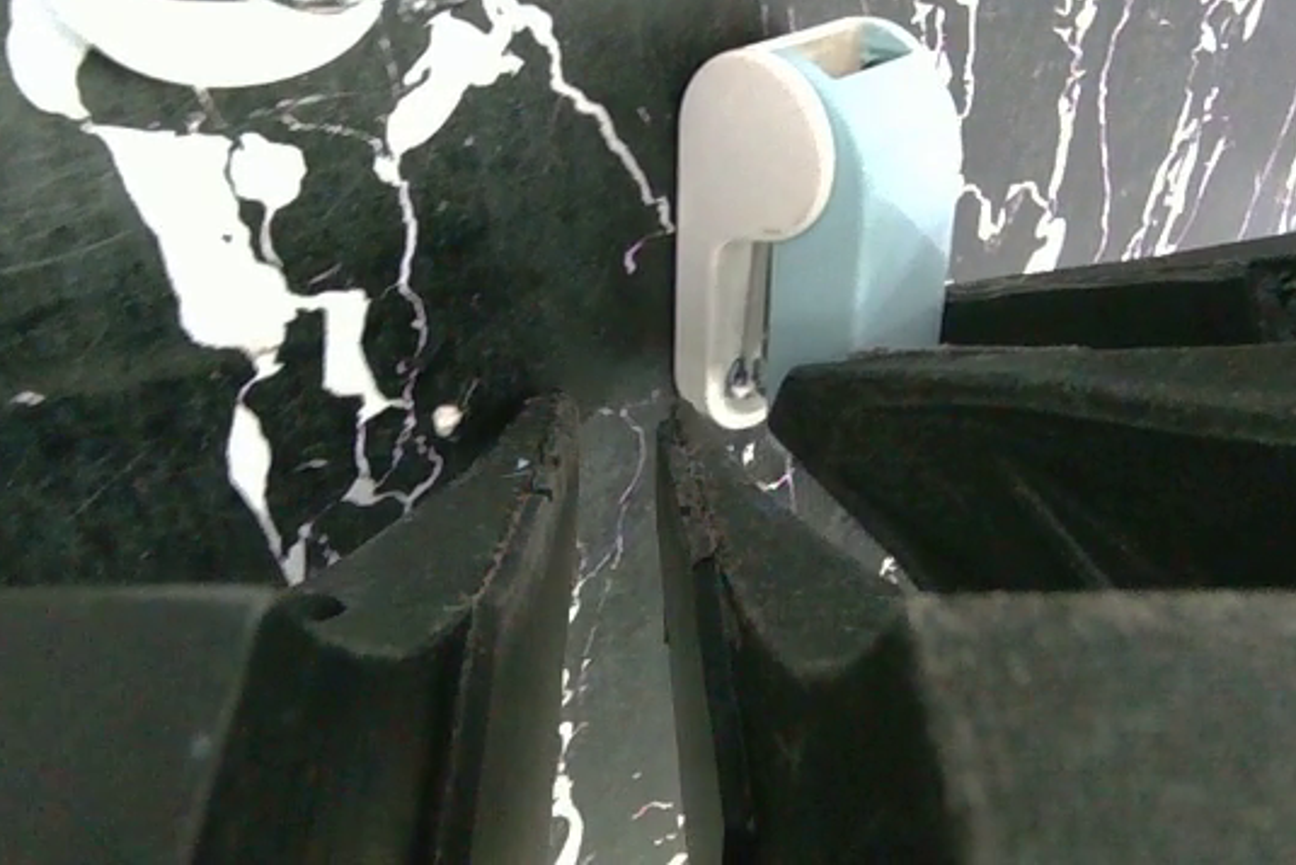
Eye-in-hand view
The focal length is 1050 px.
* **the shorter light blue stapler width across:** 3.7 centimetres
